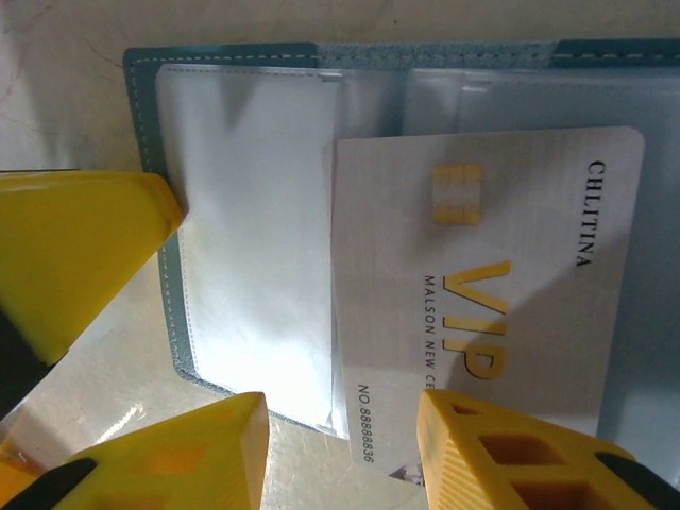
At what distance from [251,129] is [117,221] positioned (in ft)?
0.118

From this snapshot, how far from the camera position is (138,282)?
14.4cm

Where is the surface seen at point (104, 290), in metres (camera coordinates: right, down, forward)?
(-0.049, 0.007, 0.089)

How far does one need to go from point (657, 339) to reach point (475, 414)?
0.035 meters

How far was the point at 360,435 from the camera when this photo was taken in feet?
0.359

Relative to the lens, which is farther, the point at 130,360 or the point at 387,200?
the point at 130,360

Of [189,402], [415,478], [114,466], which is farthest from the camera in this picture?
[189,402]

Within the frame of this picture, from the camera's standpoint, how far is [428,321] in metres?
0.089

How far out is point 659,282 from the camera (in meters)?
0.070

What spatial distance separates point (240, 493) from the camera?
71 millimetres

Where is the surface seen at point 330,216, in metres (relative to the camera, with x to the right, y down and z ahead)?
(-0.001, -0.009, 0.092)

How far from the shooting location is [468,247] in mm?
80

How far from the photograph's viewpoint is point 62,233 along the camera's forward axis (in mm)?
82

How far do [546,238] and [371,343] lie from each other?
0.146ft

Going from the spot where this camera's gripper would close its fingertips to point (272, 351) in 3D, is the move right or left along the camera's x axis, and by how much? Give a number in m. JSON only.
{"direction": "left", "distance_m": 0.019}

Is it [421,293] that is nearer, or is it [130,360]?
[421,293]

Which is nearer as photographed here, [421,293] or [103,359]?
[421,293]

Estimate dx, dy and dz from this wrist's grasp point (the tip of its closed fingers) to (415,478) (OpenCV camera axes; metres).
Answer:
(0.019, 0.022, 0.014)

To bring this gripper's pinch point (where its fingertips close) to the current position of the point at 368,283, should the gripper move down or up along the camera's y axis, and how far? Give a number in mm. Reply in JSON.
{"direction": "up", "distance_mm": 29}

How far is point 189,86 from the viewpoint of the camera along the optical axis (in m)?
0.100

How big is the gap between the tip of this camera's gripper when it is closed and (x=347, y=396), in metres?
0.014

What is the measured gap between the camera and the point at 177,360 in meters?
0.149

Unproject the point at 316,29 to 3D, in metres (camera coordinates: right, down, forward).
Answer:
(-0.004, -0.048, 0.088)

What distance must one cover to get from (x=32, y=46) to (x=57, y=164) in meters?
0.036

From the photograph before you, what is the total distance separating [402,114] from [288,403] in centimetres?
8.8

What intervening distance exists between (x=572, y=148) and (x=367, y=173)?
3.7 cm

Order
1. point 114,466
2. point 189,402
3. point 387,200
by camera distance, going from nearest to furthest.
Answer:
1. point 114,466
2. point 387,200
3. point 189,402
